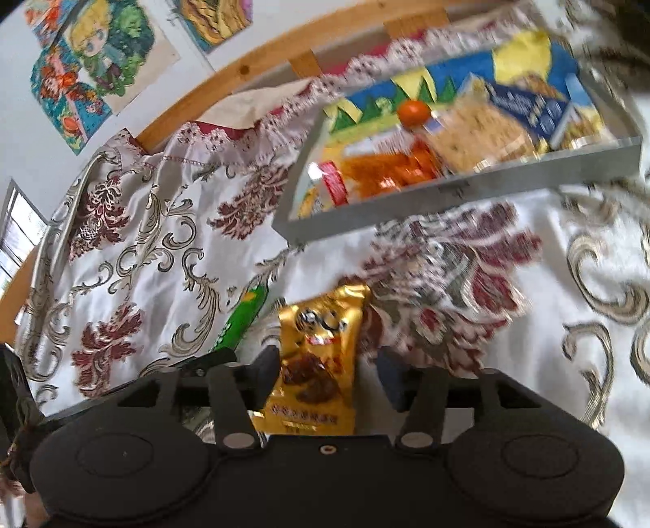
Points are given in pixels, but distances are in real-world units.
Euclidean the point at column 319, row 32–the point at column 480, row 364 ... 561 millimetres
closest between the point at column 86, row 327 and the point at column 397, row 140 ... The point at column 397, row 140
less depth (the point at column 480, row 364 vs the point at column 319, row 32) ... The point at column 480, row 364
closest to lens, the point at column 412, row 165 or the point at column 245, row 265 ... The point at column 412, row 165
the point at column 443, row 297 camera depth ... 164 millimetres
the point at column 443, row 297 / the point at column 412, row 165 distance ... 126 millimetres
